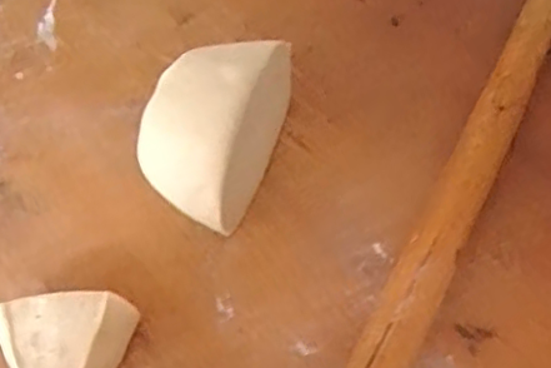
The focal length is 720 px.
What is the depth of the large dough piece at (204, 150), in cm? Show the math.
Edges: (220, 43), (222, 236)
Physical size ≈ 15.0 cm
Apparent size = √((222 - 220)² + (236 - 43)²) = 193 px
Distance = focal length × physical size / apparent size = 720 × 15.0 / 193 = 56.0 cm
